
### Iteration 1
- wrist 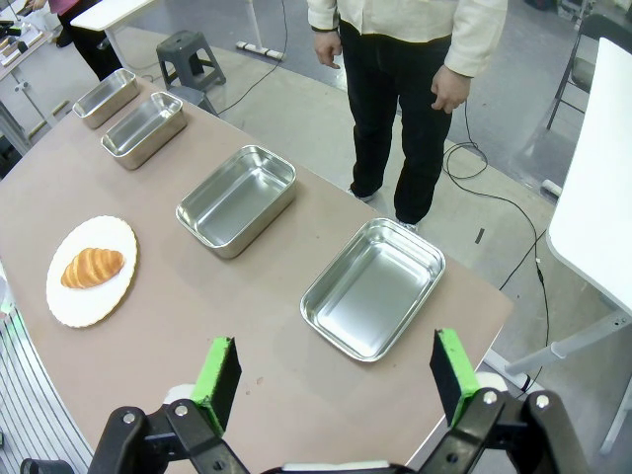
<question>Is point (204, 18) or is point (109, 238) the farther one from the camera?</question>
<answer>Point (204, 18)</answer>
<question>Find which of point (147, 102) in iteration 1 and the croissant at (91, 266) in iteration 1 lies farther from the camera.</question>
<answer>Point (147, 102) in iteration 1</answer>

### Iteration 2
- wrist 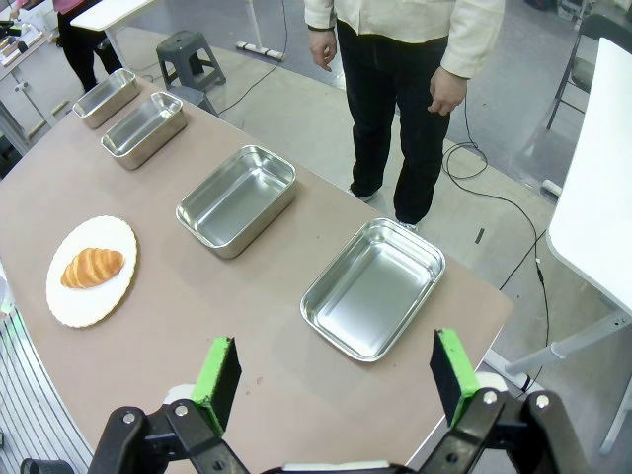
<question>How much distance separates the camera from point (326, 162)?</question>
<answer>1821 millimeters</answer>

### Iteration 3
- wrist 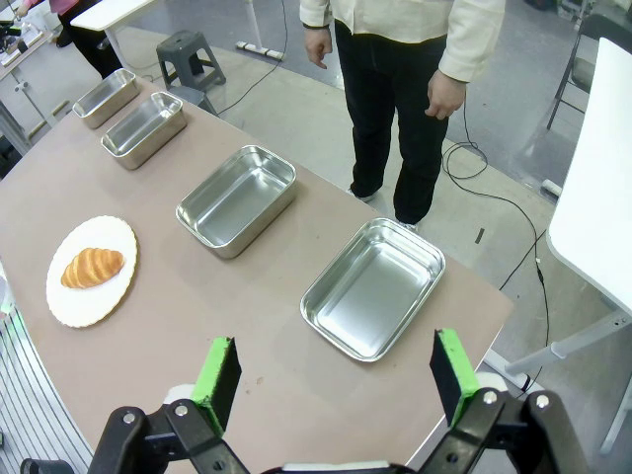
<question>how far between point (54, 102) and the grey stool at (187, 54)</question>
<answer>1831 millimeters</answer>
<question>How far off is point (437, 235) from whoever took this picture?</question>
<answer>1528 millimeters</answer>
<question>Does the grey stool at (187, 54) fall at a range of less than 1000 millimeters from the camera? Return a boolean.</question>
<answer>False</answer>
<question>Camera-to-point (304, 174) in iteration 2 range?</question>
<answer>616 millimeters</answer>
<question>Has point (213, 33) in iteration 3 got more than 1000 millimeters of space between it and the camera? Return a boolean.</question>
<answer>True</answer>
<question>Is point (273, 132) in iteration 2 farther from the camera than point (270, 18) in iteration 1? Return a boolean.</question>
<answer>False</answer>
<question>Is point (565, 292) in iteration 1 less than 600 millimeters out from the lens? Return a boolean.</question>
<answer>False</answer>
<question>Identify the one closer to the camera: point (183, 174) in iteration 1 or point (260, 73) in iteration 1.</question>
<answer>Point (183, 174) in iteration 1</answer>
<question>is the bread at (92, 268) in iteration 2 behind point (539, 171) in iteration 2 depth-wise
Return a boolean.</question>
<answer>False</answer>
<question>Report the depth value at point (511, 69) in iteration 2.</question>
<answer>2103 millimeters</answer>
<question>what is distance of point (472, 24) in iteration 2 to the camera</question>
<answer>576 millimeters</answer>
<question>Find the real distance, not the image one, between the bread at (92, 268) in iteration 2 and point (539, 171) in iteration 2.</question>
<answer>1997 millimeters</answer>
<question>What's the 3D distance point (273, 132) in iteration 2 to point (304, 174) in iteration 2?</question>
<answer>1473 millimeters</answer>
